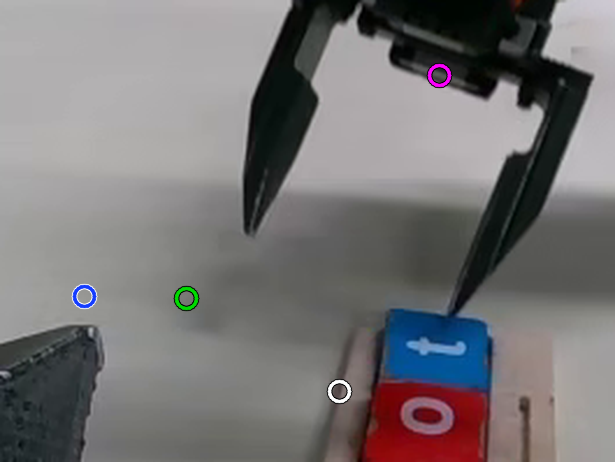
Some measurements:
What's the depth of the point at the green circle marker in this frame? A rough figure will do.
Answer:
The depth is 0.32 metres.
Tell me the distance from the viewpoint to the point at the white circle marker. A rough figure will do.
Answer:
Looks like 0.29 metres.
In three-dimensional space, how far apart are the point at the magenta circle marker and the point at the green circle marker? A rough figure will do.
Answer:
Best guess: 0.12 metres.
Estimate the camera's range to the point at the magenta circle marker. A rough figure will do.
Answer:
Approximately 0.30 metres.
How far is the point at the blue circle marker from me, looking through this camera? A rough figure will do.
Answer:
That's 0.32 metres.
